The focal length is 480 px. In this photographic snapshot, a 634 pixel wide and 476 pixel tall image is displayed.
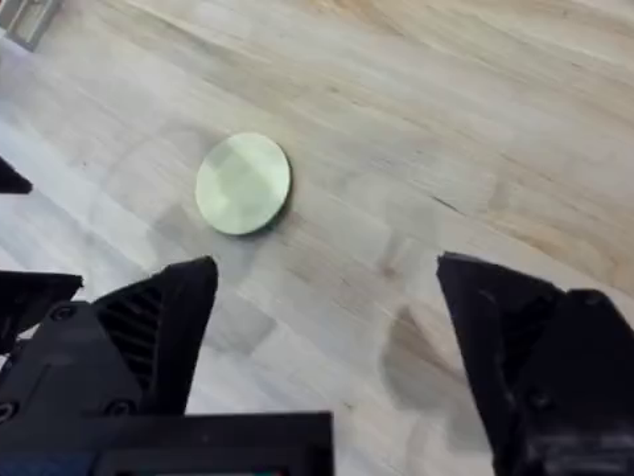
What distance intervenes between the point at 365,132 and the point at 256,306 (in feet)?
0.698

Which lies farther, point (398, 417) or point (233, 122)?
point (233, 122)

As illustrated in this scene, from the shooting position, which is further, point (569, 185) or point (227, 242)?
point (227, 242)

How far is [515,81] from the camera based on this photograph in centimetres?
45.7

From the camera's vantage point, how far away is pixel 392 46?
1.669ft

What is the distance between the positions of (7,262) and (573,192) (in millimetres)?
671

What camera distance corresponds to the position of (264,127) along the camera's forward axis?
21.38 inches

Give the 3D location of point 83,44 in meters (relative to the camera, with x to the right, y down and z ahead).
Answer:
(-0.323, -0.268, 0.669)

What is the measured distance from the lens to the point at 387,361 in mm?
449

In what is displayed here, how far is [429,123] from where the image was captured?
479 millimetres

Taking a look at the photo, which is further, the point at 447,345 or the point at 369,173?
the point at 369,173

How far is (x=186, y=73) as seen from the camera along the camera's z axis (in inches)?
23.50

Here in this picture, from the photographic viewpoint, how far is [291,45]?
0.553m

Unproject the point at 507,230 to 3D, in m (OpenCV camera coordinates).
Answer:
(0.173, -0.007, 0.435)

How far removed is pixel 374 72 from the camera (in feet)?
1.674

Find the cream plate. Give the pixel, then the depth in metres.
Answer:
[242, 183], 0.534 metres

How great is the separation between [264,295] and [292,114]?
0.201 metres

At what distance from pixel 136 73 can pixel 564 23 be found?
1.638 ft
